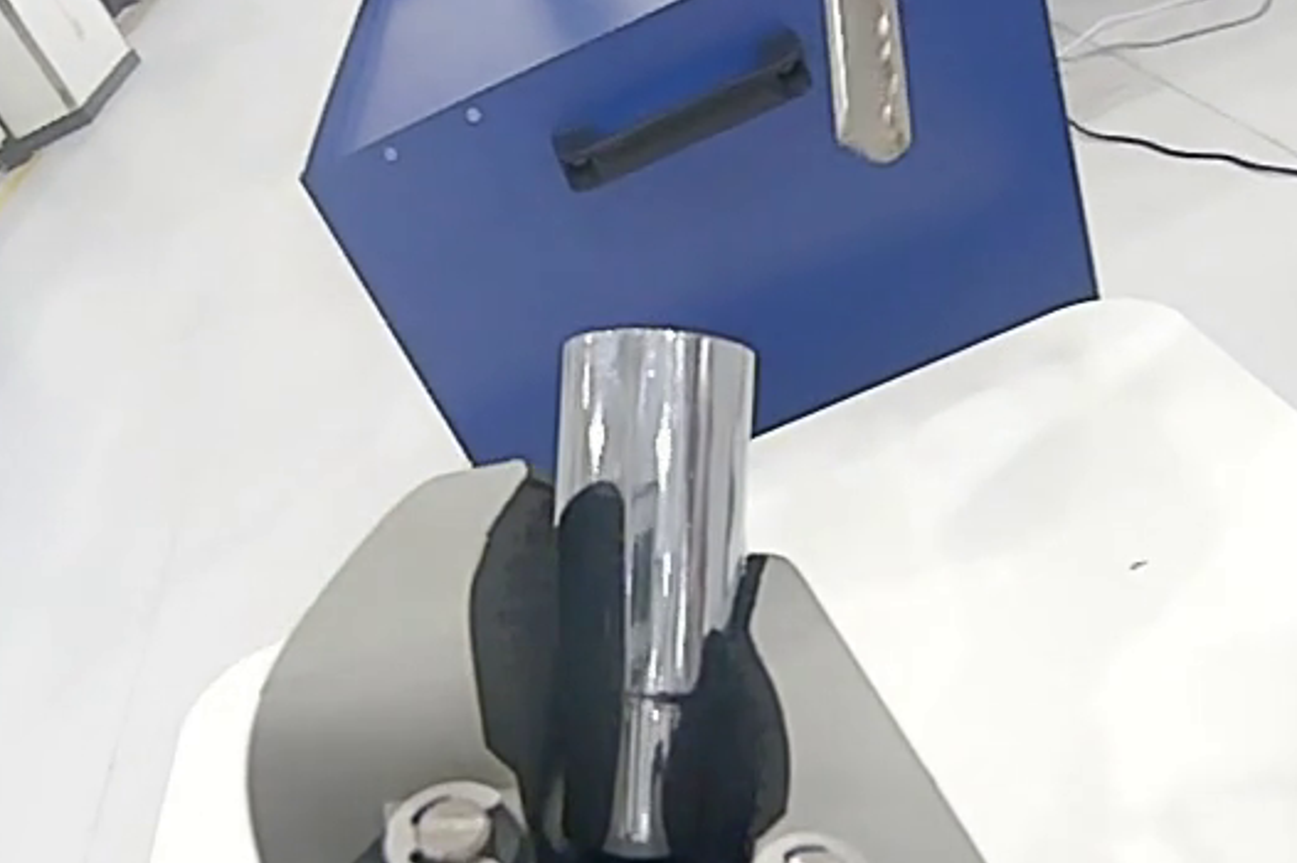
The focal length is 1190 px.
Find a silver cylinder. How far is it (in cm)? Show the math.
Pixel: (652, 408)
Edge pixels: (628, 855), (661, 328)
Span in the image = sqrt((661 - 628)^2 + (855 - 328)^2) = 528 px
Real span ≈ 5.0 cm
Distance = focal length * real span / span in the image = 1190 * 5.0 / 528 = 11.3 cm
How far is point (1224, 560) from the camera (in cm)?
47.6
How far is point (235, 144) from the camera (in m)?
4.29
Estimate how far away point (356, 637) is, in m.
0.09
